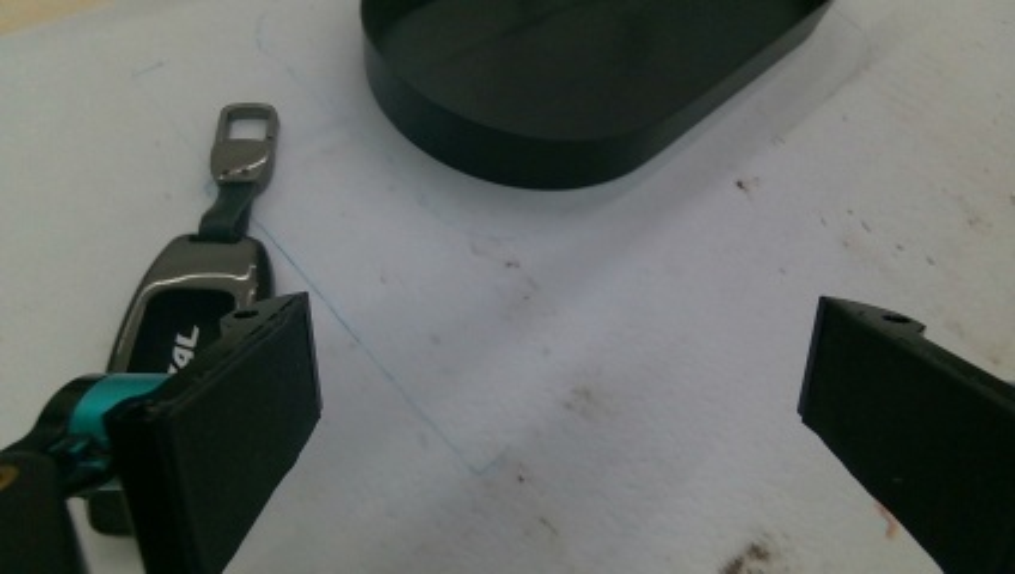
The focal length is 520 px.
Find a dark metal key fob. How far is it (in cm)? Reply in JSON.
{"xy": [207, 281], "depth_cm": 15.9}
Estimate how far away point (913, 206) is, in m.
0.242
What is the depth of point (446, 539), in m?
0.152
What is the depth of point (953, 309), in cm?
21.7
